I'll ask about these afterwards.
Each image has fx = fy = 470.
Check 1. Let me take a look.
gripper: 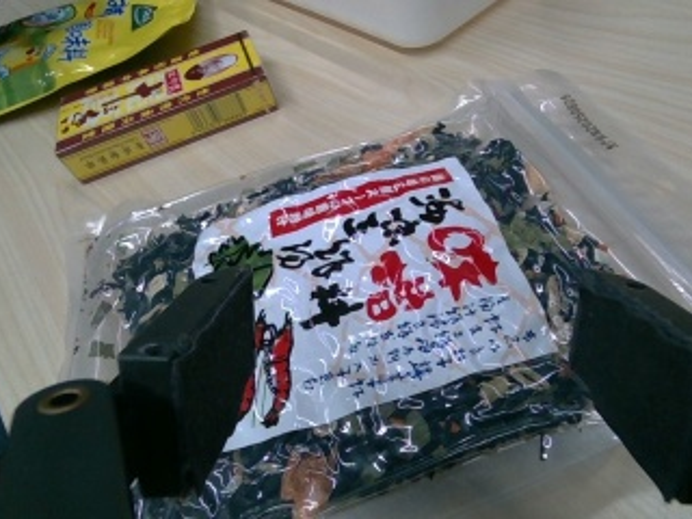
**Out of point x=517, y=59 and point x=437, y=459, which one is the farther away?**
point x=517, y=59

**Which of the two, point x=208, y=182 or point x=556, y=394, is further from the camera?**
point x=208, y=182

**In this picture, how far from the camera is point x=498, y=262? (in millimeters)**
163

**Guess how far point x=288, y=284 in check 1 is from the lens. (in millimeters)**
177

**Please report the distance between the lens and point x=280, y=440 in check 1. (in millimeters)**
146

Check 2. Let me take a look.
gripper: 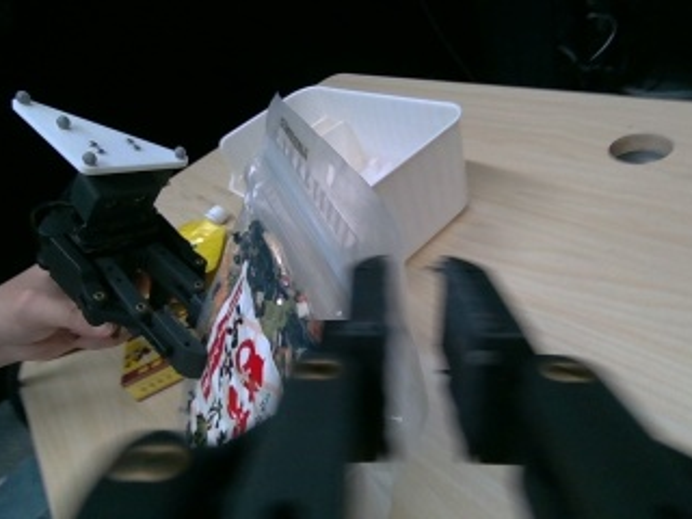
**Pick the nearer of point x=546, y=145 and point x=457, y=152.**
point x=457, y=152

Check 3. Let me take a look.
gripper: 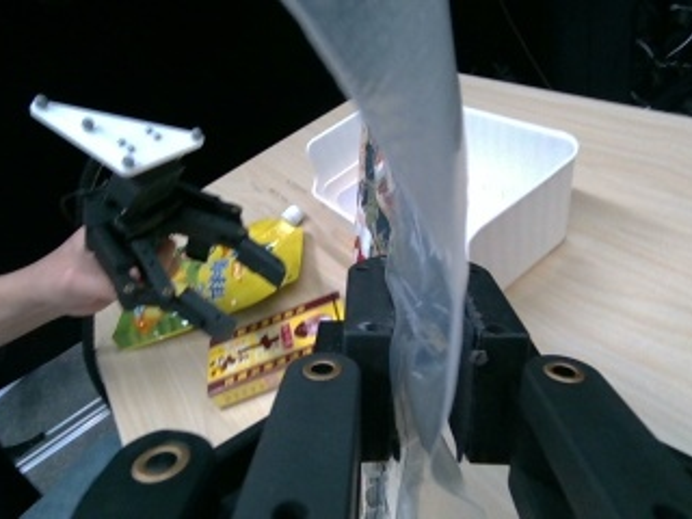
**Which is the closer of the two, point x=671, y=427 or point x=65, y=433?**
point x=671, y=427

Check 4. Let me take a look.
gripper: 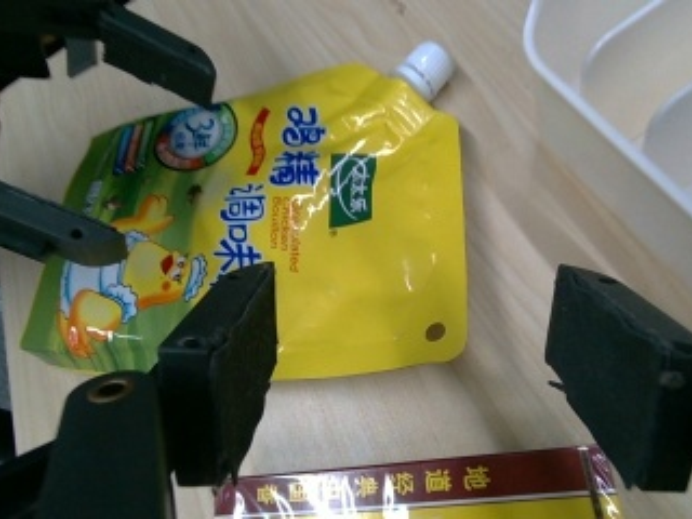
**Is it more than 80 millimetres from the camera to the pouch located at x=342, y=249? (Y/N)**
Y.

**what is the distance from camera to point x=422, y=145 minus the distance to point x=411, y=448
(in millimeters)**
29

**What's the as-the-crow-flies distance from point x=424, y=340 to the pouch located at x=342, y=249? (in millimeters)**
54

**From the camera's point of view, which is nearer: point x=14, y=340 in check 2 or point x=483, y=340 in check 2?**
point x=483, y=340 in check 2

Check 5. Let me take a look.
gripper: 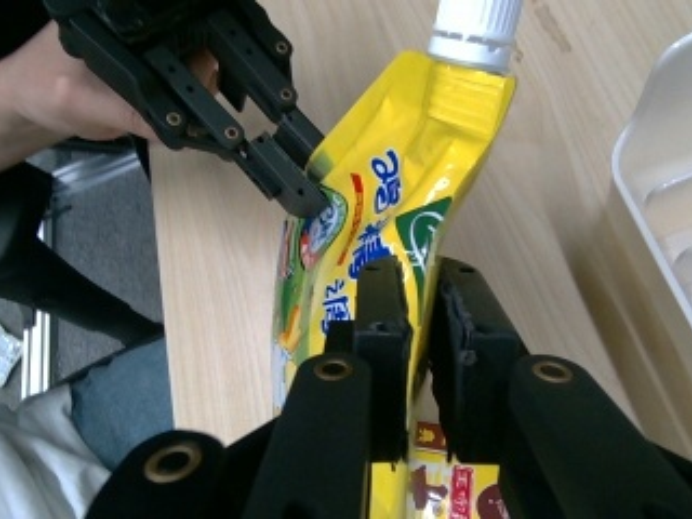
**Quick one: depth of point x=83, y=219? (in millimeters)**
1306

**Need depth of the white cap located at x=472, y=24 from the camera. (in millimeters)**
87

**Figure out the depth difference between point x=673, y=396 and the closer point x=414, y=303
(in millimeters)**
108

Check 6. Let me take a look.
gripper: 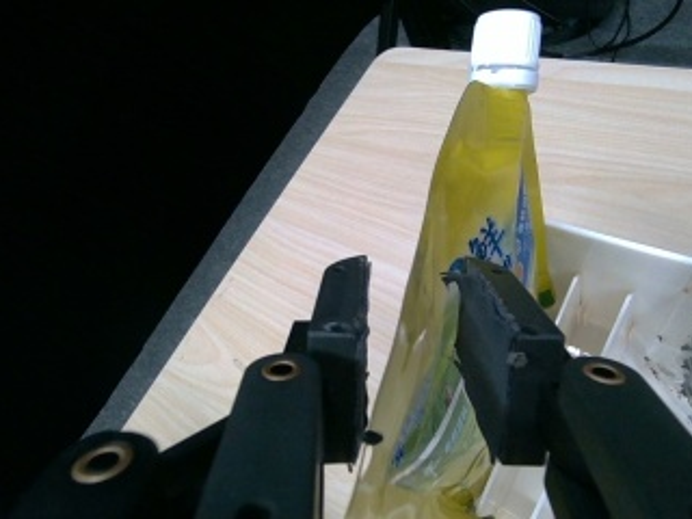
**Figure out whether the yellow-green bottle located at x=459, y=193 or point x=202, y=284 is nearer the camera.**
yellow-green bottle located at x=459, y=193

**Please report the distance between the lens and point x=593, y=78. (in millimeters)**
365

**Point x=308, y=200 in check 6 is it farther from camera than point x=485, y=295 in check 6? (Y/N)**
Y.

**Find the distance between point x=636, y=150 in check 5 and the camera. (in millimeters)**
198

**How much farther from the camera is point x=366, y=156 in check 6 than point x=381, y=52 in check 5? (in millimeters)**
117

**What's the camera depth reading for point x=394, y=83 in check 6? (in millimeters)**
462

